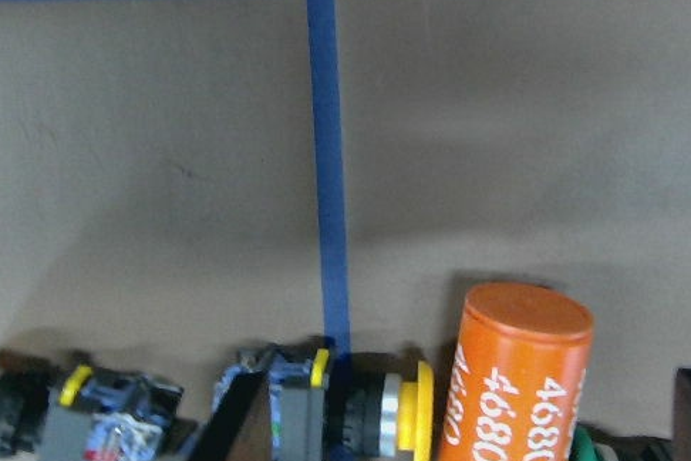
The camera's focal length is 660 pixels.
- Which side of the fingers is the orange cylinder at x=523, y=347 on, and how far over?
- Right: 2.0 centimeters.
- Given the gripper's current pointing direction, how far ahead of the fingertips is the orange cylinder at x=523, y=347?
(A) 2.8 centimeters
(B) 0.7 centimeters
(C) 1.4 centimeters
(D) 5.4 centimeters
- D
